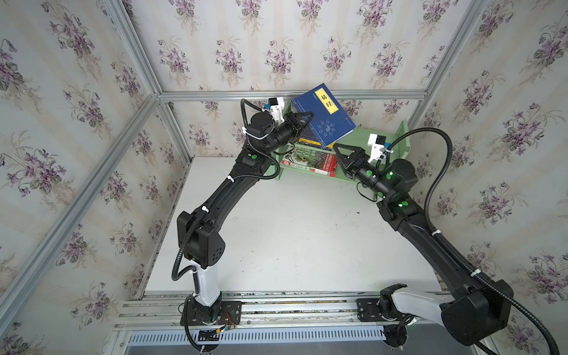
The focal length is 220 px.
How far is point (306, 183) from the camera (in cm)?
112.8
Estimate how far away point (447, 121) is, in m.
0.905
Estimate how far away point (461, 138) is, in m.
0.832
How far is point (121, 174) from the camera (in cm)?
76.9
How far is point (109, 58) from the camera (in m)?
0.712
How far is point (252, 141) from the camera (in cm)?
58.4
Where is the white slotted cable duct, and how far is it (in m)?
(303, 335), 0.707 m
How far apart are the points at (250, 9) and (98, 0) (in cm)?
47.6
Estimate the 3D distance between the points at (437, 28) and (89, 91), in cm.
121.5
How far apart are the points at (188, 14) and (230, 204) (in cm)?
75.7
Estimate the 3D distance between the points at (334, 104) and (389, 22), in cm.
42.7
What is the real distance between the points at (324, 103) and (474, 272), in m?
0.567
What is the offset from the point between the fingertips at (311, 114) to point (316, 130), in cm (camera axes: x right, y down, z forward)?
1.4, 5.3, -1.3
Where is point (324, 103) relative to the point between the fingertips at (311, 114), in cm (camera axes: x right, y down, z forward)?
4.4, -4.1, 1.2
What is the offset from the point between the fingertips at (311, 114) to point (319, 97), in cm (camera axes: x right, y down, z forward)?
2.8, -6.2, 1.8
